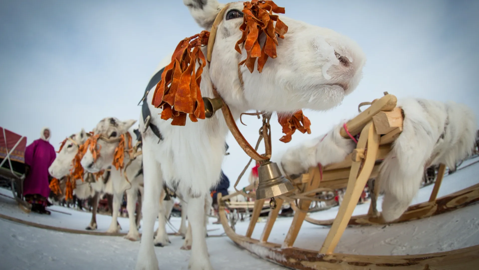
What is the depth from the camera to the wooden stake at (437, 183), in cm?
227.1
